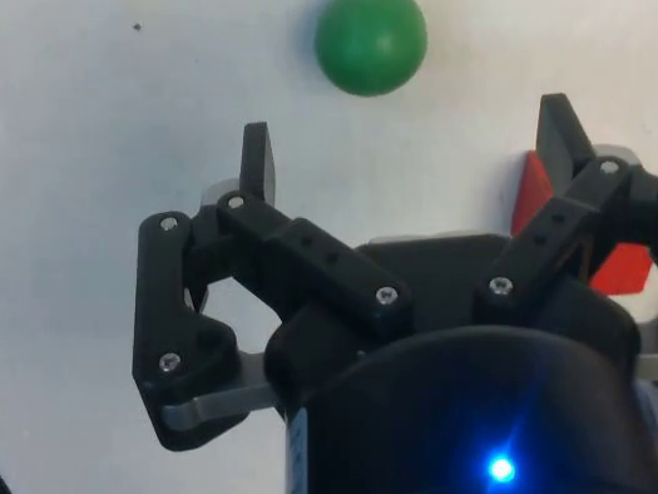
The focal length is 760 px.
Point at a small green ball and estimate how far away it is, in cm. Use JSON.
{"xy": [372, 29], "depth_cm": 27.9}
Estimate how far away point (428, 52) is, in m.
0.328
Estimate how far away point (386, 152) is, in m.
0.359
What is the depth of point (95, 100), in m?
0.340
